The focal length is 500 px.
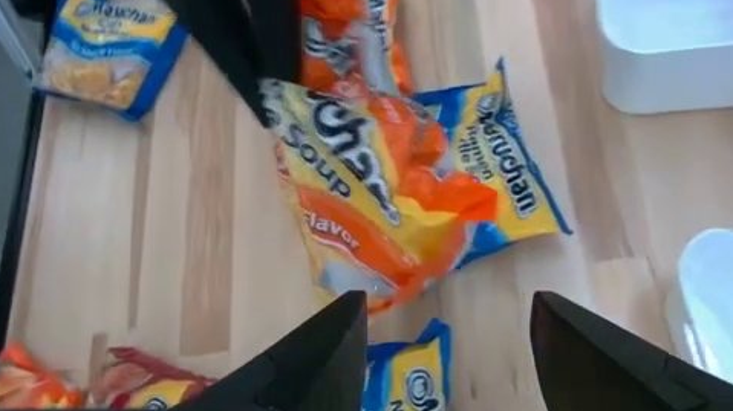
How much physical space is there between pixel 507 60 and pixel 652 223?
0.163 meters

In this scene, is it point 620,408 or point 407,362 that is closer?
point 620,408

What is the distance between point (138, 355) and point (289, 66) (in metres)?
0.331

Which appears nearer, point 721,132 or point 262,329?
point 721,132

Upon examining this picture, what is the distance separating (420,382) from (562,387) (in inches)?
8.01

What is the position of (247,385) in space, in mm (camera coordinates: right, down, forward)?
(-16, 24, 65)

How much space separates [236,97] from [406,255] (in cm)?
36.4

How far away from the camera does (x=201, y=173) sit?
0.446m

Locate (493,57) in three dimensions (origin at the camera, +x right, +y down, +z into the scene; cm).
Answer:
(10.0, -11.5, 38.4)

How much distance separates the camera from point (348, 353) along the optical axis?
0.082 metres

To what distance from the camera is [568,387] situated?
0.268 feet

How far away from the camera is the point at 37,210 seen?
0.501 metres

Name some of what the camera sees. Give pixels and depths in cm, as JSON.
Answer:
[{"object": "orange packet", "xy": [368, 194], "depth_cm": 13.8}]

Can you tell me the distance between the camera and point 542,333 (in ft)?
0.307

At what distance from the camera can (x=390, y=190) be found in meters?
0.131

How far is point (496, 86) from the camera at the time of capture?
33.7 centimetres

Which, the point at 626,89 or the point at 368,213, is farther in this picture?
the point at 626,89

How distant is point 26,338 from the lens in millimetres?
452
